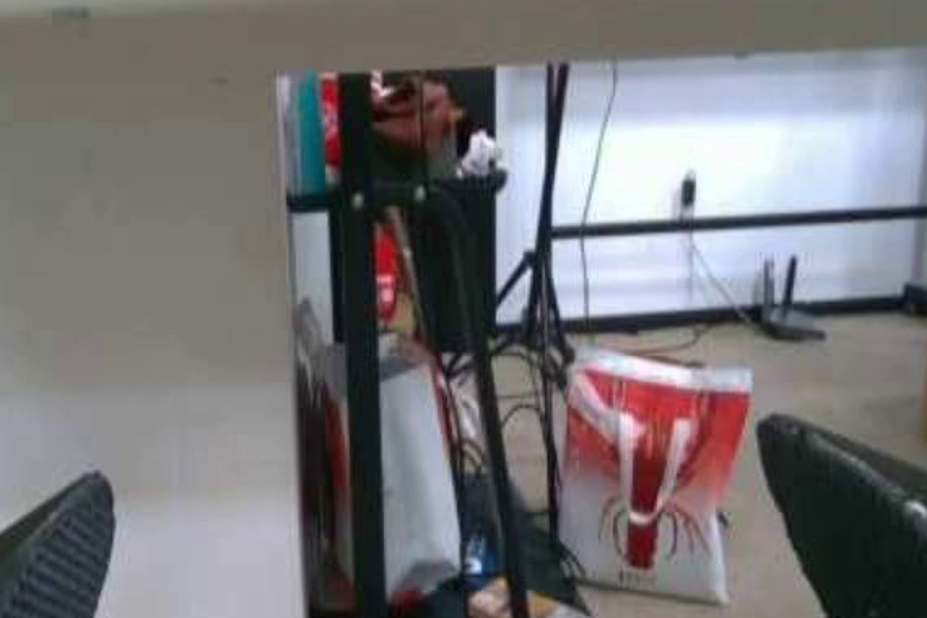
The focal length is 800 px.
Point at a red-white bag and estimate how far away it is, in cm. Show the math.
Pixel: (654, 430)
Edges: (563, 466), (726, 485)
Apparent size = √((726 − 563)² + (485 − 466)²) = 164 px
True size ≈ 26.3 cm
Depth = focal length × true size ÷ apparent size = 800 × 26.3 ÷ 164 = 128.3 cm
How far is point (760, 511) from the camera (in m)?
1.653
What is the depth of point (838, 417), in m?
2.113
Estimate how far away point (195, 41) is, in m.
0.637
